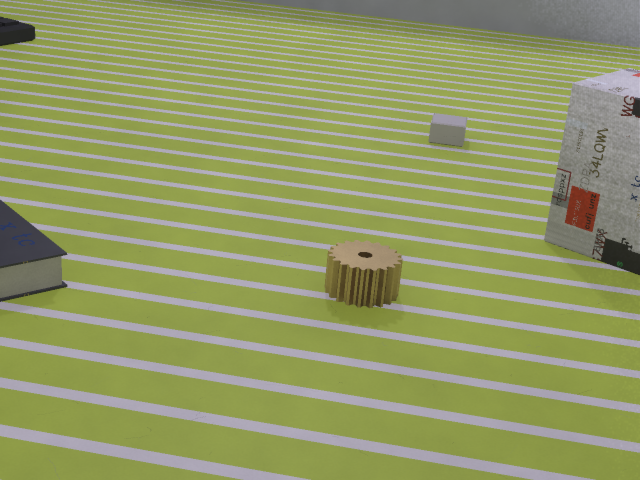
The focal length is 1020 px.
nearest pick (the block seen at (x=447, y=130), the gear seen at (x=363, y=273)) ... The gear
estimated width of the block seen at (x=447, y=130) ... 0.024 m
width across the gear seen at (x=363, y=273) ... 0.034 m
